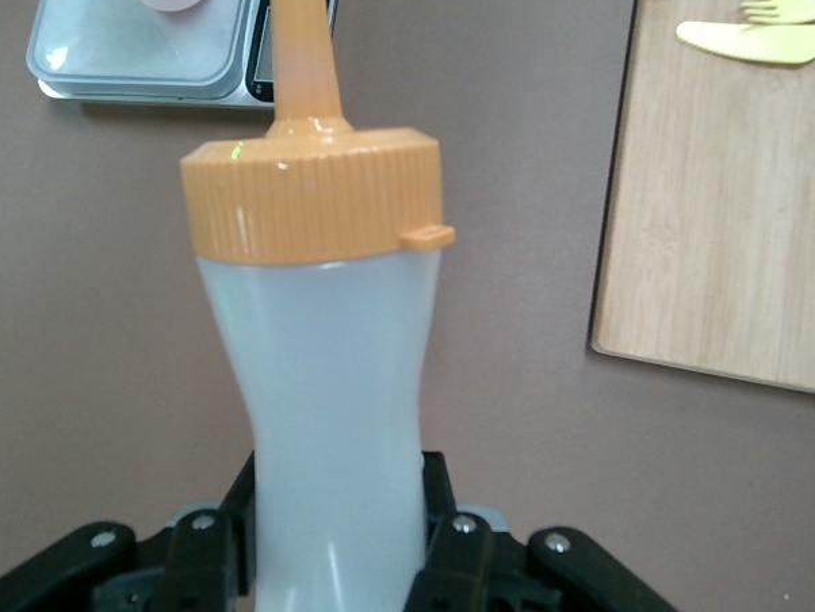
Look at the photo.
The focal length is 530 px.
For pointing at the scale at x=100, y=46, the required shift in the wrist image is up.
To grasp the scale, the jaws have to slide left.
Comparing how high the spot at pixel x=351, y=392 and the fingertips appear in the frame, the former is higher.
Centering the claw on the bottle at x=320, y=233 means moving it 0.1in to the left and 3.0in up.
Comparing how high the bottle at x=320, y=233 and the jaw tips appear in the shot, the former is higher.
